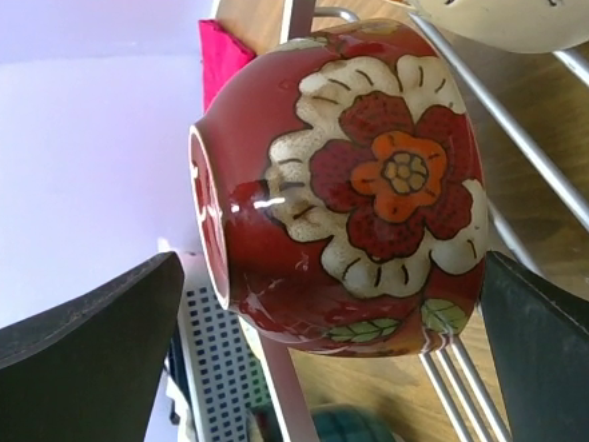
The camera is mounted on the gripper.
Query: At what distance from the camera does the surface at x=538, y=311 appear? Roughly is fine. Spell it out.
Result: four inches
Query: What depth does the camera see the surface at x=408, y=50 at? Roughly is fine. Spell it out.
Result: five inches
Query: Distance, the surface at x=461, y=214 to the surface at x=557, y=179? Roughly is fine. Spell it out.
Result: one inch
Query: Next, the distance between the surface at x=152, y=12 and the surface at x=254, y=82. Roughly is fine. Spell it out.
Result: twenty-five inches
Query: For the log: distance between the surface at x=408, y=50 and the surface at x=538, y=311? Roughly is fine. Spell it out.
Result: three inches
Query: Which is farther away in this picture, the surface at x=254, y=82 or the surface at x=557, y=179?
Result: the surface at x=254, y=82
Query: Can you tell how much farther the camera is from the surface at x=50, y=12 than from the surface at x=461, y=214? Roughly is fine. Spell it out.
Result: twenty-one inches
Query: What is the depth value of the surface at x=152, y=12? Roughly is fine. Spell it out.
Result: twenty-eight inches
